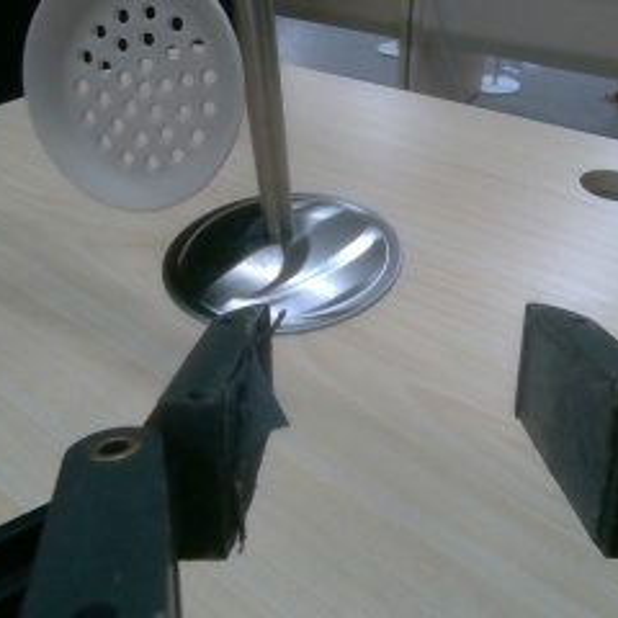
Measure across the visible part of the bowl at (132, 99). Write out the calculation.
True size ≈ 9.5 cm
Opposite edges: (29, 105), (243, 105)
Size in the image = 243 − 29 = 214 px
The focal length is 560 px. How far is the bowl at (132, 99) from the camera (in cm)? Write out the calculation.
Distance = focal length × true size ÷ size in the image = 560 × 9.5 ÷ 214 = 24.9 cm
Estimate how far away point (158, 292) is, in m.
0.331
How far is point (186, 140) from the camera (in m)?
0.252
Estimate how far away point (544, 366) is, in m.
0.092
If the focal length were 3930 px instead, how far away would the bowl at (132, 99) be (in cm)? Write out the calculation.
Distance = focal length × true size ÷ size in the image = 3930 × 9.5 ÷ 214 = 174.5 cm
